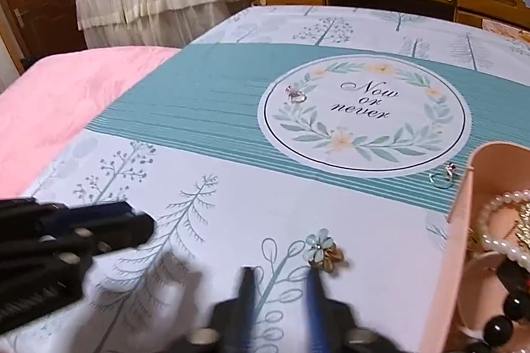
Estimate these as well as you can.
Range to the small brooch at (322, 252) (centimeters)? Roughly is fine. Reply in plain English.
I'd say 18 centimeters.

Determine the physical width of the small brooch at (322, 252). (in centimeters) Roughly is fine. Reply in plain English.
2 centimeters

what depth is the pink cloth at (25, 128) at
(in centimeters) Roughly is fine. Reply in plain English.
Its depth is about 72 centimeters.

